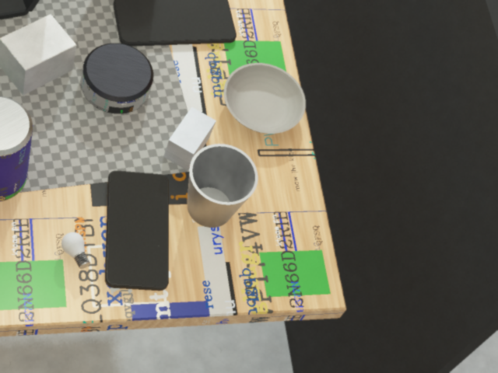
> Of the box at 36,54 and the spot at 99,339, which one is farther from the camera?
The spot at 99,339
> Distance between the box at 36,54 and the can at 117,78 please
0.10 metres
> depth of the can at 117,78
1.30 metres
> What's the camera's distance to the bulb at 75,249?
1.19 metres
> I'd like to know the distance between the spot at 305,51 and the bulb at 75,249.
0.93 metres
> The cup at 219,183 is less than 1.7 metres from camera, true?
Yes
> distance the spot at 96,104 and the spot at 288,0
0.88 metres
